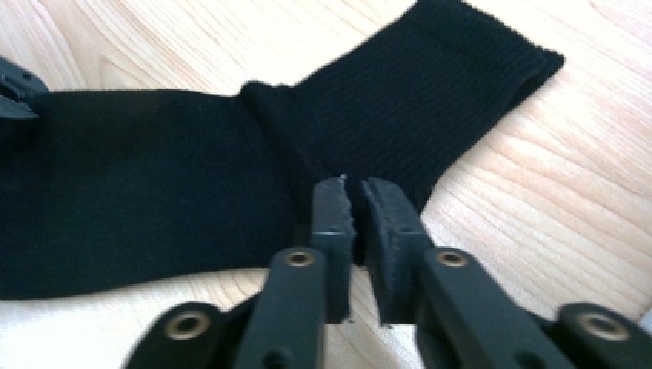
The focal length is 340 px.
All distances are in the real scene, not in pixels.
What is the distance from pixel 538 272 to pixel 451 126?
65 mm

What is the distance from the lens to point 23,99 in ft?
0.372

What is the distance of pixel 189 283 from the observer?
0.107 m

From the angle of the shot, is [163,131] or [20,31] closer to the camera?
[163,131]

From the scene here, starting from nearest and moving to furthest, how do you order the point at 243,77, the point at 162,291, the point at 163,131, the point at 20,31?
the point at 162,291 → the point at 163,131 → the point at 243,77 → the point at 20,31

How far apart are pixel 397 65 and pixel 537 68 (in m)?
0.064

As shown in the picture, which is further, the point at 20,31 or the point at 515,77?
the point at 20,31

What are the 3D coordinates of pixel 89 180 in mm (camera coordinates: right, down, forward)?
(-93, -1, 131)

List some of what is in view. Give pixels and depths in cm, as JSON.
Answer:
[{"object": "sock", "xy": [232, 171], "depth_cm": 13.3}]

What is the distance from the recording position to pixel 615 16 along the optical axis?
0.598 feet

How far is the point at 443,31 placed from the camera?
0.173 m

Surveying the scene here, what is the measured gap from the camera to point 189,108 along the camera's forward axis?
0.481 ft

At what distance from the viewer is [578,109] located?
154mm

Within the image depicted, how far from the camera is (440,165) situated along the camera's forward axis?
0.424 ft

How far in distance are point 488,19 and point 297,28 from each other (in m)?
0.101

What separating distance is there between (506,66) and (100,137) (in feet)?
0.601

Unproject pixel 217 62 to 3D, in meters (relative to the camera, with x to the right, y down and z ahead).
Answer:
(-0.059, -0.067, 0.182)

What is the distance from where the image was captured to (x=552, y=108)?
15.5cm
